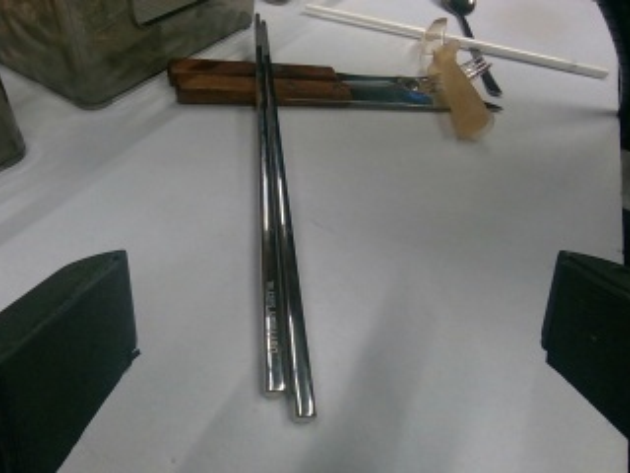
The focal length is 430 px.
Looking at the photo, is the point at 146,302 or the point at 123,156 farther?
the point at 123,156

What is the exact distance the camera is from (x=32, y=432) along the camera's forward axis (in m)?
0.059

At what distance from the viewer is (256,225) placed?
18.3 centimetres

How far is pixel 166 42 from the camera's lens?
0.231m

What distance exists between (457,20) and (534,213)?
9.26 inches

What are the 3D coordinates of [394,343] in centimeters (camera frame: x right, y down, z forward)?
(2.9, 4.0, 15.8)

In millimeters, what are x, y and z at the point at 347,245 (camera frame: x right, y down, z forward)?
(14, 4, 185)

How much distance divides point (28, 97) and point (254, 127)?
11.4cm

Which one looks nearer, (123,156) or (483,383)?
(483,383)

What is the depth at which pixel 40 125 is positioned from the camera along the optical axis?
0.651 feet

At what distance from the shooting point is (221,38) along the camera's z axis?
274mm

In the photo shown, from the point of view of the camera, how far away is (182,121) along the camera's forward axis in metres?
0.219

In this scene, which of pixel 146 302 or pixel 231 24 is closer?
pixel 146 302

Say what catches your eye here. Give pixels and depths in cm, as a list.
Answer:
- chopsticks (278,245): 16.9 cm

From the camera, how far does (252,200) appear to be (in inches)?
7.57

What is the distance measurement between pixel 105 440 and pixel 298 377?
0.194 ft

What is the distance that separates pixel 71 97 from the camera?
208 mm

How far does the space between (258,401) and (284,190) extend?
89 millimetres
